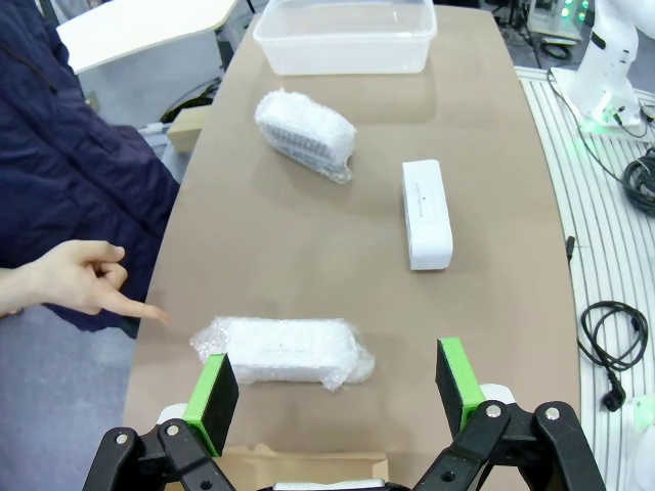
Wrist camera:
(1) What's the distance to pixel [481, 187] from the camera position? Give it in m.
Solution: 0.512 m
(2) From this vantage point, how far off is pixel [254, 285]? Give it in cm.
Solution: 48.7 cm
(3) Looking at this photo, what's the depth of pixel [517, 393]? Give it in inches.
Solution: 15.2 in
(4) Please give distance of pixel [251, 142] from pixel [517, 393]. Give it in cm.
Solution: 54.7 cm
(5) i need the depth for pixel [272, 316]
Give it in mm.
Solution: 465 mm
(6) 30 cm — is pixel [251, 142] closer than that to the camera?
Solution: no
